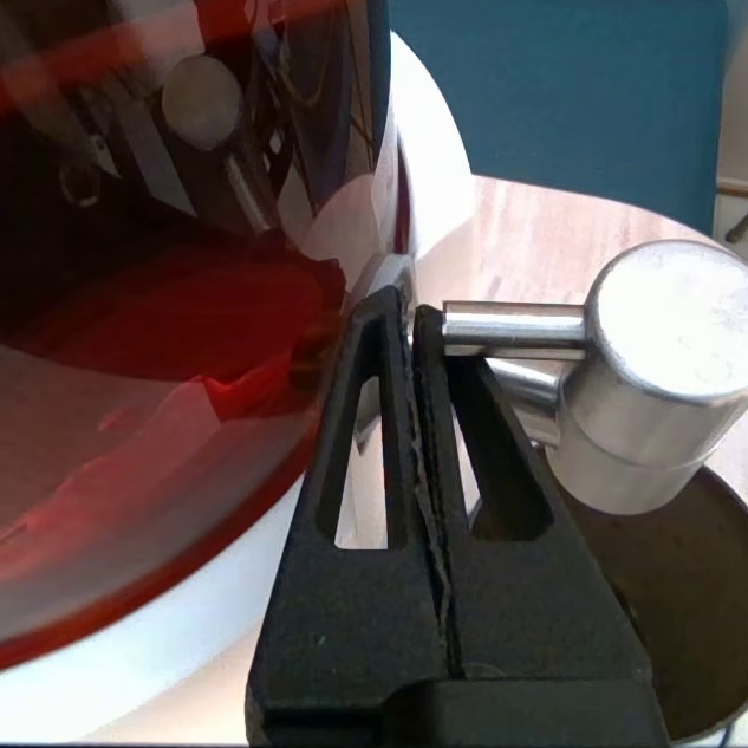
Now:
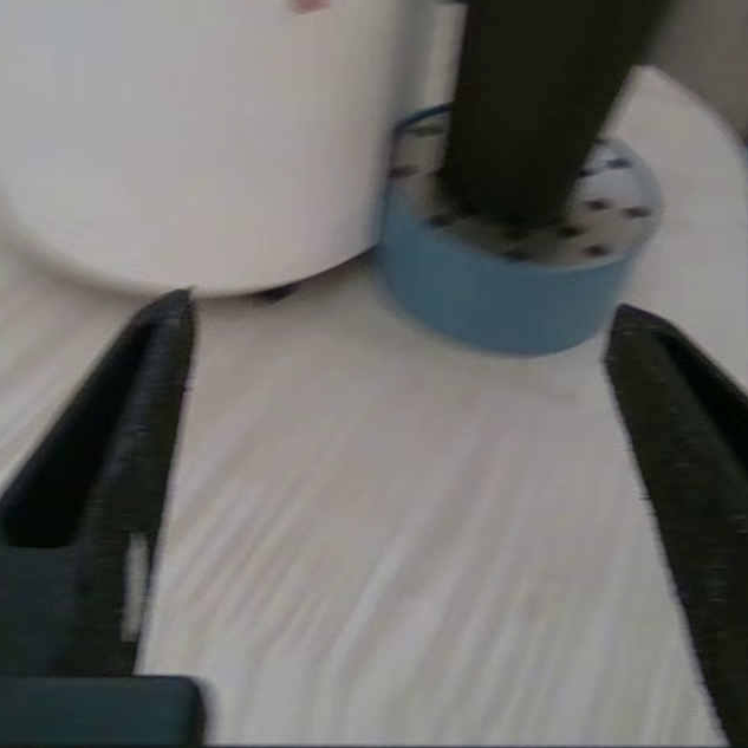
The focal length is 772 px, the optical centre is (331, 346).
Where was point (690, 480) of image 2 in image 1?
on the gripper
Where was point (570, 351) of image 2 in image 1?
out of view
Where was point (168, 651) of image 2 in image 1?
out of view
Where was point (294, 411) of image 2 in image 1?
out of view
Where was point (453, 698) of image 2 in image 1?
out of view
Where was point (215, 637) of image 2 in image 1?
out of view
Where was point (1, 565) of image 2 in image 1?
on the gripper
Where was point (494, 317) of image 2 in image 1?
out of view
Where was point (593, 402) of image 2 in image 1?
out of view
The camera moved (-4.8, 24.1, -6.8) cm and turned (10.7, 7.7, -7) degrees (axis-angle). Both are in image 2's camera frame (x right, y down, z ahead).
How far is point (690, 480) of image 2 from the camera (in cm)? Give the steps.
Match in image 1: it moves with the camera, so can't triangulate
Depth ≈ 9.9 cm
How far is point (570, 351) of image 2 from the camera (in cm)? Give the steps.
Match in image 1: out of view, so can't triangulate
Depth ≈ 33.9 cm
